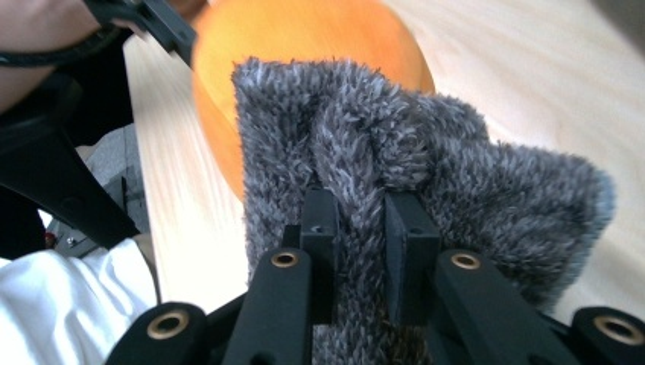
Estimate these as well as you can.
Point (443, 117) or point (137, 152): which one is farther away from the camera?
Point (137, 152).

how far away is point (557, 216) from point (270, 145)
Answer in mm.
77 millimetres.

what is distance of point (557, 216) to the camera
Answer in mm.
85 millimetres.

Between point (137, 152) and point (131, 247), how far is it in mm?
1397 millimetres.

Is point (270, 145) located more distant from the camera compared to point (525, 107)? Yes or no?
No.

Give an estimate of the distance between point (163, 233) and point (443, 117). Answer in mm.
210 millimetres.

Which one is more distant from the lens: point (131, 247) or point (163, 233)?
Point (131, 247).

